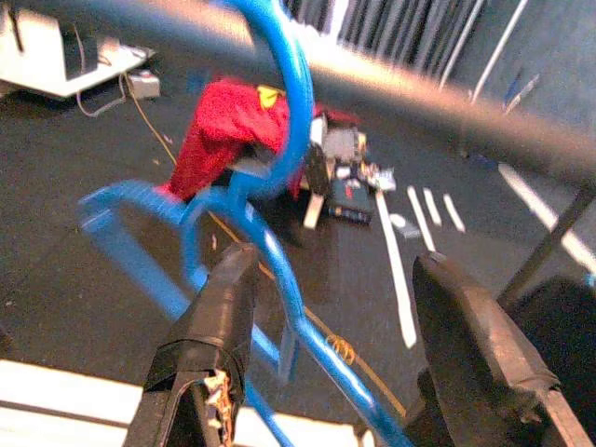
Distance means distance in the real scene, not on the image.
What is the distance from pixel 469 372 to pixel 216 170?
1198 mm

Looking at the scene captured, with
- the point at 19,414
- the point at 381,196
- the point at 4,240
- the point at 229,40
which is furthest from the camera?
the point at 381,196

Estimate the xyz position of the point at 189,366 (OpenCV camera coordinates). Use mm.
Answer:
(-19, 25, 65)

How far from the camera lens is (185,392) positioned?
0.06m

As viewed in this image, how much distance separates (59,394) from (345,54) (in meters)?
1.00

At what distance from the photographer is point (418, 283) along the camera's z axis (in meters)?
0.10

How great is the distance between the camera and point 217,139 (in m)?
1.15

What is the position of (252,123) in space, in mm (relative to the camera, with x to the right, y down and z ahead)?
(-144, -303, 1175)

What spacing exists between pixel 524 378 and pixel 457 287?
0.02m

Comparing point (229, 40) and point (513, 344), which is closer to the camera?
point (513, 344)

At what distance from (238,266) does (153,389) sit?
1.30 inches

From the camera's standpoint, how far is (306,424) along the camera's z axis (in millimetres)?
901

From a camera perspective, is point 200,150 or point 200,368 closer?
point 200,368

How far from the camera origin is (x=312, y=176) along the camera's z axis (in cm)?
110.6

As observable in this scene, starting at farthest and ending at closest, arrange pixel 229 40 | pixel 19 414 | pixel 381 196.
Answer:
pixel 381 196, pixel 19 414, pixel 229 40

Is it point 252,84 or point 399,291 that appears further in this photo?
point 399,291

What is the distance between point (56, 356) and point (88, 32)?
3.228ft

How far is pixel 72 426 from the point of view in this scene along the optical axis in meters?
0.79

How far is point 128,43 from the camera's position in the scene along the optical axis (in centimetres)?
11.8

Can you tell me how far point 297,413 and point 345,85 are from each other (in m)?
0.95

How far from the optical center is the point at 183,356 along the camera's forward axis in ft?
0.22

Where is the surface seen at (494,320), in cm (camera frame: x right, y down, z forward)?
(3.7, 1.9, 7.2)

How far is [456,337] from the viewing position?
0.248 ft
